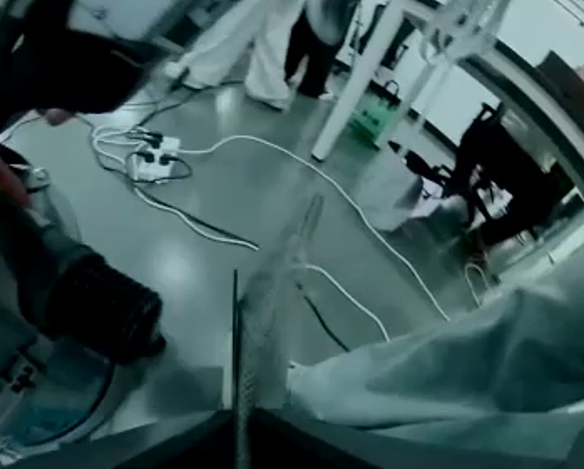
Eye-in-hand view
**Question:** How far from the floor seen at (188,270) is the surface at (330,108)? (Unit: centimeters) Tell me briefly.
**Answer:** Straight line: 169.3cm.

**Question:** How far from the surface at (146,109) is the surface at (183,173)? (Unit: centimeters) Tell me briefly.
**Answer:** Straight line: 48.1cm.

**Question:** How far from the surface at (360,74) is the surface at (337,397)? (Unit: centimeters) Tell me briefly.
**Answer:** Straight line: 102.4cm.

**Question:** How far from the surface at (358,302) is the surface at (472,287)? (Unit: centimeters) Tell me briefly.
**Answer:** Straight line: 81.4cm.

**Question:** What's the depth to the surface at (472,287)? (Unit: centimeters) Answer in a sentence.
**Answer:** The surface at (472,287) sits about 115.7cm away.

**Question:** Which one is deeper in the image, the surface at (183,173) or the floor seen at (188,270)? Answer in a sentence.
**Answer:** I'd go with the surface at (183,173).

**Question:** How far does the surface at (337,397) lie from the point of view of this shot? (Unit: centimeters) Tell me briefly.
**Answer:** Estimated at 36.1cm.

